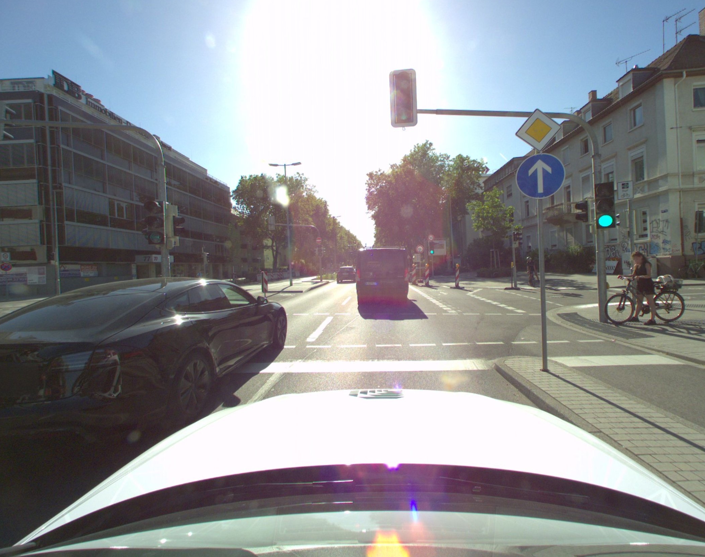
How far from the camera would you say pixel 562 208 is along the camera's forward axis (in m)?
26.3

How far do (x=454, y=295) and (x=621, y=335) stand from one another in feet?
29.9

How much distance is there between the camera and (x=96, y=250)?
32755 mm

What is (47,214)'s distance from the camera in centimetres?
2879

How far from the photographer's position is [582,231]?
25619 mm

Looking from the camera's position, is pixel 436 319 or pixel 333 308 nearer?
pixel 436 319

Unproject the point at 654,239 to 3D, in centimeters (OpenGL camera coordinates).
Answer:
(1858, 233, -1891)

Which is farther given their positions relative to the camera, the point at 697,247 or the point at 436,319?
the point at 697,247

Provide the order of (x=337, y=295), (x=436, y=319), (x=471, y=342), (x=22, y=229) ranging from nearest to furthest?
1. (x=471, y=342)
2. (x=436, y=319)
3. (x=337, y=295)
4. (x=22, y=229)

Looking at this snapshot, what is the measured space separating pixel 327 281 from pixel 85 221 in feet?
76.8

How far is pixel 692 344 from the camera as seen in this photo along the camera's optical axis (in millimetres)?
5304

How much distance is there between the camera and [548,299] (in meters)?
12.8

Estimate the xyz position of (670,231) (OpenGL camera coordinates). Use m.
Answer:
(18.43, 2.66, -17.78)

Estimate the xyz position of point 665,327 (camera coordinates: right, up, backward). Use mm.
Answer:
(6779, -1044, -6728)

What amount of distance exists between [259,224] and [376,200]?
64.9 feet

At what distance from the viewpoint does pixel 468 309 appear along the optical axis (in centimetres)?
1084

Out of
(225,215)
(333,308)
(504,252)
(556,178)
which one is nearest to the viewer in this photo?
(556,178)

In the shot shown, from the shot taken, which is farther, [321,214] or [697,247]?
[321,214]

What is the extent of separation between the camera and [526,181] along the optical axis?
166 inches

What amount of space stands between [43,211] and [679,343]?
39.5 m

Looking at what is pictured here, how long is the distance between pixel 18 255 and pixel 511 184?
1524 inches

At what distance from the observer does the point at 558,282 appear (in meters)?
19.1

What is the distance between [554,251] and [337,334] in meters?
30.4
